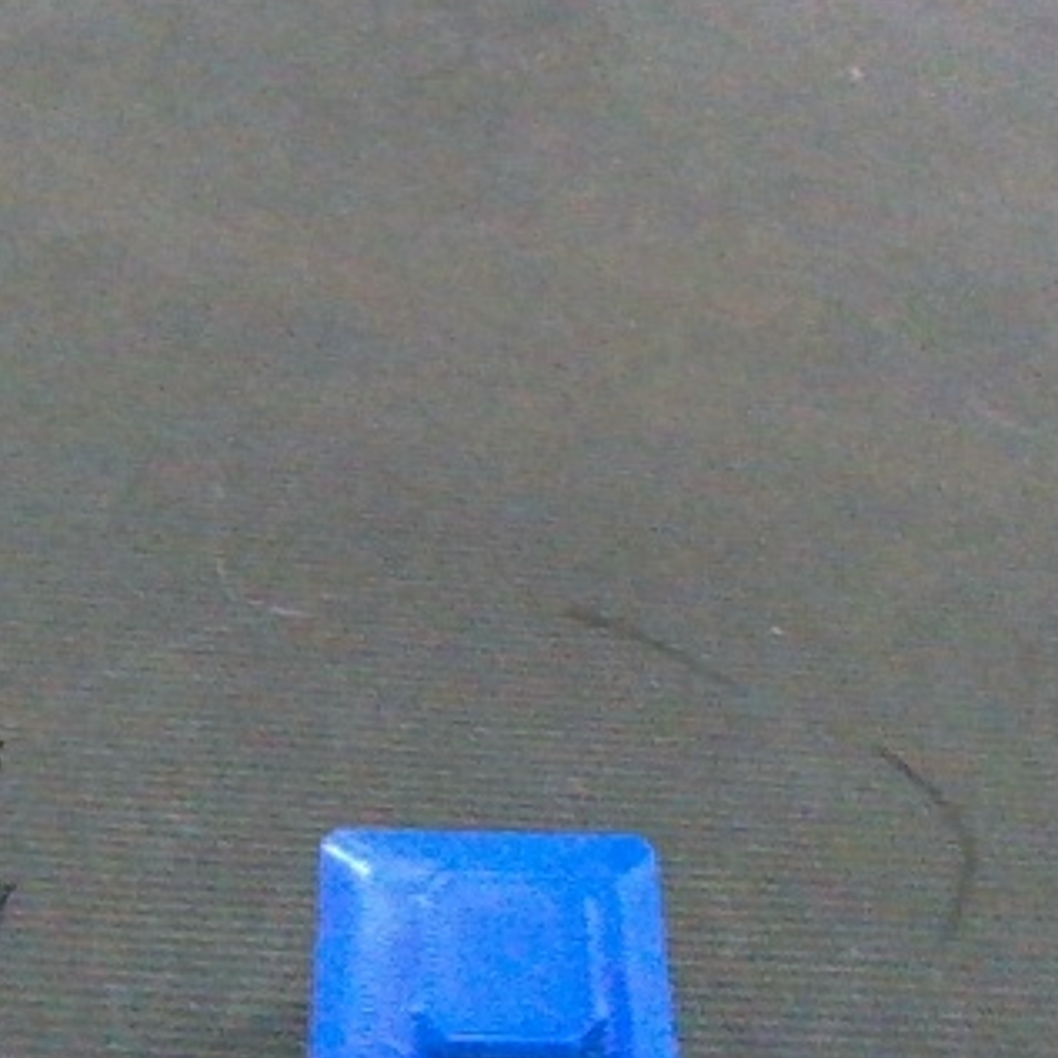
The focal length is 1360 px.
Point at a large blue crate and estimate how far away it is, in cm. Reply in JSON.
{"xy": [488, 1026], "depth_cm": 15.7}
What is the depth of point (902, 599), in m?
0.305
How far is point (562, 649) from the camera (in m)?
0.289
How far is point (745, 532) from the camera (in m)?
0.315
